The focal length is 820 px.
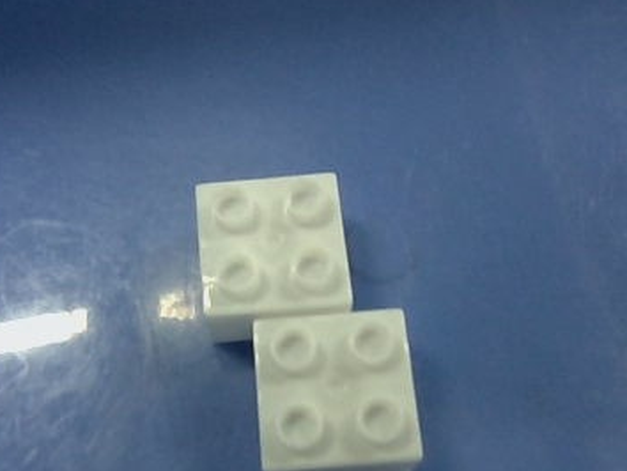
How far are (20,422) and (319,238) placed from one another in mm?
79

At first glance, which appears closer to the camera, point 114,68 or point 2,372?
point 2,372

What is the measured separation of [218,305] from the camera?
0.17 metres

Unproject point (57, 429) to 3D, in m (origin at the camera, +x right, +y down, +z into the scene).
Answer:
(-0.058, 0.044, 0.181)

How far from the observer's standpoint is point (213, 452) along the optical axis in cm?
18.0

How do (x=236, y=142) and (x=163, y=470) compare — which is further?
(x=236, y=142)

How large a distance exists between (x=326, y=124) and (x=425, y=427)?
8.2 cm

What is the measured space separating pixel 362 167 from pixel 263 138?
0.088ft

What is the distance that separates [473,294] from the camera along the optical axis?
0.20 m

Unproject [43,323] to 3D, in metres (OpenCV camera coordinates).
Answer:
(-0.064, 0.021, 0.192)

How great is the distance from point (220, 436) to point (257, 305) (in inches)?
1.26

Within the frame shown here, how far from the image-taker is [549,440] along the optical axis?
7.15 inches

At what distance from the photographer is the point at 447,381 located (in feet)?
0.61

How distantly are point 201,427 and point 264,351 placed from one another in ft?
0.09

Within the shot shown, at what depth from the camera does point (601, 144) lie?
0.701 feet

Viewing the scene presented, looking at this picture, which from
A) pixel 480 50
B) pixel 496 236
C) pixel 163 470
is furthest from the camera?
pixel 480 50

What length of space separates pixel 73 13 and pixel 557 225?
0.14 meters

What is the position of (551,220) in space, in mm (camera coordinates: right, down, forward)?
(59, -4, 204)

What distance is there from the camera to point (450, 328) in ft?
0.63

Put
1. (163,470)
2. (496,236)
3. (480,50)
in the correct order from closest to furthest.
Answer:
(163,470) < (496,236) < (480,50)

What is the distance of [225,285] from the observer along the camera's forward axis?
0.577 feet

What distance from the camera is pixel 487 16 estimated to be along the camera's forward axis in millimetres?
230
